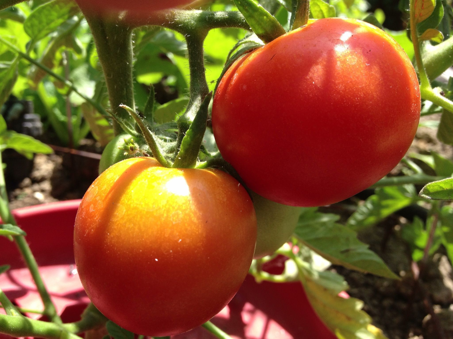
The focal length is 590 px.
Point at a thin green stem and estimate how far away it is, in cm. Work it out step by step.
Location: (193, 20)
Endpoints: (127, 19), (246, 22)
Span in pixels = sqrt((246 - 127)**2 + (22 - 19)**2) = 119 px
Real span ~ 4.2 cm
Depth = focal length * real span / span in pixels = 590 * 4.2 / 119 = 20.8 cm
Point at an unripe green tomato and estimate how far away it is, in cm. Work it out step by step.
Location: (272, 224)
Endpoints: (268, 255), (276, 202)
Span in pixels = sqrt((276 - 268)**2 + (255 - 202)**2) = 54 px
Real span ~ 2.1 cm
Depth = focal length * real span / span in pixels = 590 * 2.1 / 54 = 22.9 cm
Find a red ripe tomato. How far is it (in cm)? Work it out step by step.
Location: (317, 112)
Endpoints: (223, 153), (413, 70)
Span in pixels = sqrt((413 - 223)**2 + (153 - 70)**2) = 207 px
Real span ~ 6.2 cm
Depth = focal length * real span / span in pixels = 590 * 6.2 / 207 = 17.7 cm
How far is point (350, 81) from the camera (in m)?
0.169
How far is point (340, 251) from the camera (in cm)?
29.5
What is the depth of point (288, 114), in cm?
17.1
